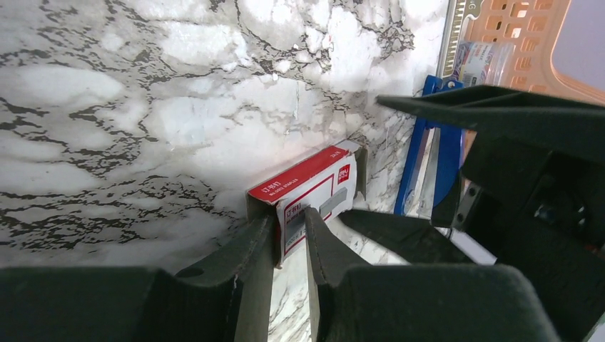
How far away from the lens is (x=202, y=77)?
0.102 m

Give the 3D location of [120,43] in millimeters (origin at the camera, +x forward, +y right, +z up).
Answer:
(80, -48, 34)

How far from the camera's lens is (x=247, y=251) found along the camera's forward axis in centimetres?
9.0

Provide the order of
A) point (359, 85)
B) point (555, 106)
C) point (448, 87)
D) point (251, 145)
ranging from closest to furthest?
1. point (251, 145)
2. point (555, 106)
3. point (359, 85)
4. point (448, 87)

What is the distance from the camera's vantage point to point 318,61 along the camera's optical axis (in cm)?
15.0

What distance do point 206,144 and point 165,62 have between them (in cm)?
3.1

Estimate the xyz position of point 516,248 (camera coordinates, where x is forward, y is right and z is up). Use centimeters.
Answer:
(16.6, 11.4, -4.0)

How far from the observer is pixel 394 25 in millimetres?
205

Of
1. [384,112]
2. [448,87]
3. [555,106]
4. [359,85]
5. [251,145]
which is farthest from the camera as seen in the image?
[448,87]

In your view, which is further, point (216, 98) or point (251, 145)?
point (251, 145)

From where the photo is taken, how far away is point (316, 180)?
153 mm

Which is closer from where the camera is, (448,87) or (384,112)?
(384,112)

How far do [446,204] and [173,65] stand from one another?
0.211 m

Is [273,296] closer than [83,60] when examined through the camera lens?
No

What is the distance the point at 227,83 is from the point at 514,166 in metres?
0.160

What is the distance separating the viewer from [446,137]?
231 millimetres

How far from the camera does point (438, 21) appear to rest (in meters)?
0.276

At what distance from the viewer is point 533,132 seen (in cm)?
13.8

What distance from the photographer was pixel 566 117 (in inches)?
5.13

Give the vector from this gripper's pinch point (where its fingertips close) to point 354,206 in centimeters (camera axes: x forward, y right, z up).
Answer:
(9.2, 4.6, -0.6)

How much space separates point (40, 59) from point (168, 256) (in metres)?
0.071

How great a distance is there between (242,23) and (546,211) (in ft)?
0.579

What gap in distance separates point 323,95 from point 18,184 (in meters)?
0.127

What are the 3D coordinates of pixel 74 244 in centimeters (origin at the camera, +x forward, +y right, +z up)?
(8.5, -6.4, -1.9)

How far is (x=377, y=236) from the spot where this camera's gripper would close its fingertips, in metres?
0.061

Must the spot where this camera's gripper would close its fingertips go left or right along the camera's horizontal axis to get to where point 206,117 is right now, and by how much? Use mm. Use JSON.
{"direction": "left", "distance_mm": 27}

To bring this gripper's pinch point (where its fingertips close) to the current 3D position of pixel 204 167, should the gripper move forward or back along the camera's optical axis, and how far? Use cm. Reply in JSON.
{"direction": "back", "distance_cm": 3.6}
